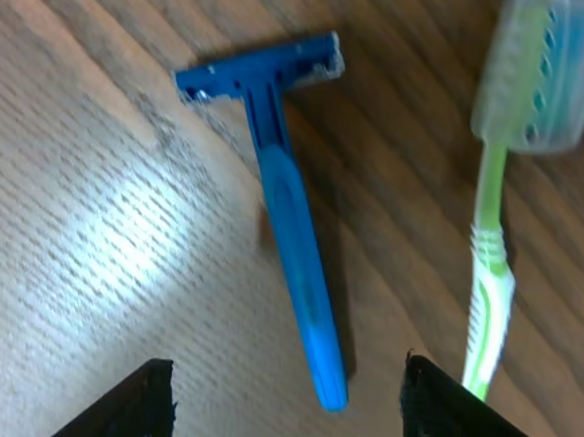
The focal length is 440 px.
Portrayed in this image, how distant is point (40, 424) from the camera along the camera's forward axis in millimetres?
159

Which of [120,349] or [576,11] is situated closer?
[576,11]

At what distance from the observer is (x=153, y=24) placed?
0.115 metres

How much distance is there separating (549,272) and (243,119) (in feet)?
0.345

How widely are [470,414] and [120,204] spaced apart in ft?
0.354

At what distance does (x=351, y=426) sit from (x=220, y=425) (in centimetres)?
4.8

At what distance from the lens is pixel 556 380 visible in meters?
0.150

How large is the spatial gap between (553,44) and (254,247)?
0.304 ft

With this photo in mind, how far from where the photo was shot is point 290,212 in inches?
4.49

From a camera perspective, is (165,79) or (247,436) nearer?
(165,79)

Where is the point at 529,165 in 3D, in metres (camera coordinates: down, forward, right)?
(-0.015, 0.127, 0.068)

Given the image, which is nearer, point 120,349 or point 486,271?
point 486,271

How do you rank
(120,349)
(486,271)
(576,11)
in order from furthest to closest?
(120,349)
(486,271)
(576,11)

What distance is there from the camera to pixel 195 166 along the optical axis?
127mm

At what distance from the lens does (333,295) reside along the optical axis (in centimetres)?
14.0

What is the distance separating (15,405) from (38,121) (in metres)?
0.108

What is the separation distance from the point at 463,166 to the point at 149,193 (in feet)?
0.303

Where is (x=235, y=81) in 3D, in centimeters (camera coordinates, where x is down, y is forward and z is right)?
(-3.5, 11.0, -1.4)

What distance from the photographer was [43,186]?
0.425ft

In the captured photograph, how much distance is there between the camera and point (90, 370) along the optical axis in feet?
0.495

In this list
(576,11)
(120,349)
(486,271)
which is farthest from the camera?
(120,349)

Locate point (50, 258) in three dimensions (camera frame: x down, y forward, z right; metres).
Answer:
(0.013, 0.137, -0.078)

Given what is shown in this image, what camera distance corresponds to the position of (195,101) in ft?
0.386
